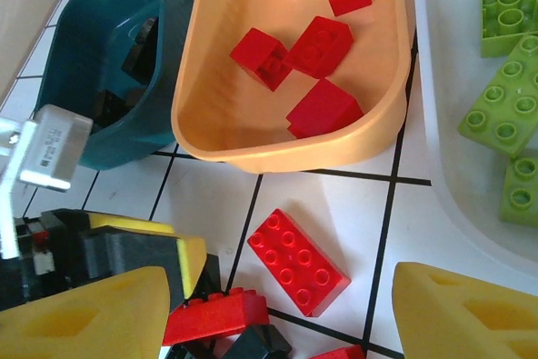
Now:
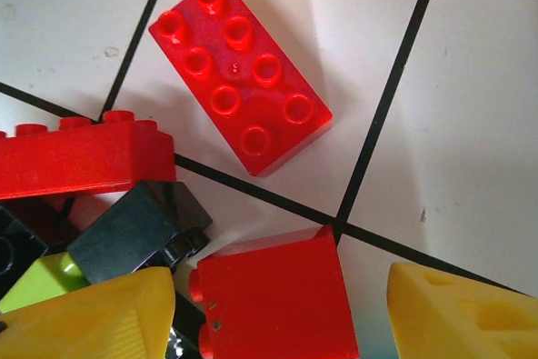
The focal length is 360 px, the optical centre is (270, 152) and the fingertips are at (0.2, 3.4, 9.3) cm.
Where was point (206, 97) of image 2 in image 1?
[277, 275]
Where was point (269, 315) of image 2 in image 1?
out of view
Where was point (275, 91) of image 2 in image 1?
[309, 268]
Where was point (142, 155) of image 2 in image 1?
[249, 311]
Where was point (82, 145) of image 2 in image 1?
[219, 308]
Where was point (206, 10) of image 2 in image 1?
[272, 229]
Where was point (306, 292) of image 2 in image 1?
out of view
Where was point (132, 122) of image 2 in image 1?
[243, 292]
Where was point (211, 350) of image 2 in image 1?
out of view
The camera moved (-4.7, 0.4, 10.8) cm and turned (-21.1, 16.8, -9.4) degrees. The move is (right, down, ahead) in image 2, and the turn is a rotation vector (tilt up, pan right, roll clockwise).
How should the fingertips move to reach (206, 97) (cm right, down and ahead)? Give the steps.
Match in image 1: (277, 275)
Lens distortion: small
Corrected for the turn = (277, 275) rotated by (21.1, -16.8, 9.4) degrees = (161, 131)
Disparity in x = 161 − 206 = -45 px
Pixels from centre = 161 − 270 = -109 px
Depth = (focal length × move right − pixels from centre × move ahead) ÷ disparity = (360 × (-4.7) − (-109) × 10.8) ÷ (-45) = (-1692 − (-1177.2)) ÷ (-45) = -514.8 ÷ (-45) = 11.4 cm
Right of the camera = (x − centre x) × depth ÷ focal length = (206 − 270) × 11.4 ÷ 360 = -2.0 cm
Down from the camera = (y − centre y) × depth ÷ focal length = (97 − 152) × 11.4 ÷ 360 = -1.7 cm
Offset = (right, down, depth) − fingertips = (-2.0, -1.7, 11.4) − (0.2, 3.4, 9.3) = (-2.2, -5.1, 2.1) cm
Would closing now pinch that exact spot? no
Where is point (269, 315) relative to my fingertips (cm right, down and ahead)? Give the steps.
Match in image 1: out of view, so can't triangulate
Depth by eye ≈ 9.4 cm
Right of the camera = (x − centre x) × depth ÷ focal length = (269 − 270) × 9.4 ÷ 360 = 0.0 cm
Down from the camera = (y − centre y) × depth ÷ focal length = (315 − 152) × 9.4 ÷ 360 = 4.3 cm
Offset = (right, down, depth) − fingertips = (0.0, 4.3, 9.4) − (0.2, 3.4, 9.3) = (-0.2, 0.9, 0.1) cm
Would closing now pinch that exact spot? yes
